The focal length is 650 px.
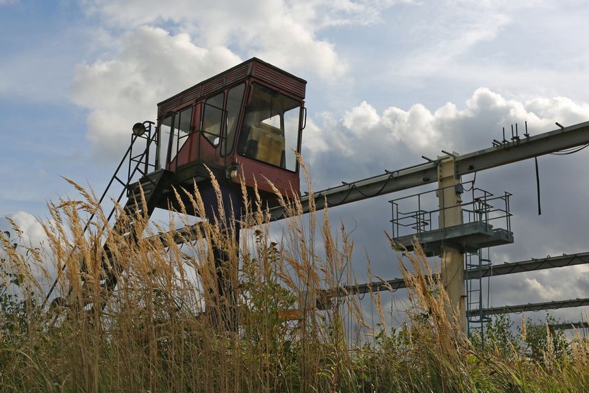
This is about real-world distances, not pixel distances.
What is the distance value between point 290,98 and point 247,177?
194 cm

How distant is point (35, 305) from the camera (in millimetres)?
4984

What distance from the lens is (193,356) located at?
434 centimetres

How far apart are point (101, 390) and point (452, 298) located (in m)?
11.4

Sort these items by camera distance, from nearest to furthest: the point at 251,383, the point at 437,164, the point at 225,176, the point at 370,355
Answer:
the point at 251,383 → the point at 370,355 → the point at 225,176 → the point at 437,164

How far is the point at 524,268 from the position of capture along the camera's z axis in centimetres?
2181

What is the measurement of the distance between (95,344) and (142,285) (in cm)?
51

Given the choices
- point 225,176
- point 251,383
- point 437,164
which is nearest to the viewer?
point 251,383

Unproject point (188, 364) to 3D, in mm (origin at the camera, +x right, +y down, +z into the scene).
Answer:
(-725, 1152, 4472)

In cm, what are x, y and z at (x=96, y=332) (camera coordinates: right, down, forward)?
(-123, 85, 406)

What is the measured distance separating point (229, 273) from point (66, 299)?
1.20 meters

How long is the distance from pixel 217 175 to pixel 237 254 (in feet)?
23.4

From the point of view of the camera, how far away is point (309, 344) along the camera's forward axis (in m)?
4.32

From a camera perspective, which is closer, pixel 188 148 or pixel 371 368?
pixel 371 368

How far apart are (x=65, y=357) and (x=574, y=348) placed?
512cm

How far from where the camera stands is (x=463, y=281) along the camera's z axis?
1572cm

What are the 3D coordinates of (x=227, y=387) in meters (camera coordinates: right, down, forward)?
(-0.40, 1.16, 3.95)

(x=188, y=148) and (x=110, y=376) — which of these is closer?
(x=110, y=376)

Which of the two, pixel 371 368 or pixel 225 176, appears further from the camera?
pixel 225 176

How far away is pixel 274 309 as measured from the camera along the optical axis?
14.2 ft

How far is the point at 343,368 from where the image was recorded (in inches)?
170

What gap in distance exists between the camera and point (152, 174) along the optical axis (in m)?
12.5

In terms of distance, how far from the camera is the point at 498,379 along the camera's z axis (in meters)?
5.15
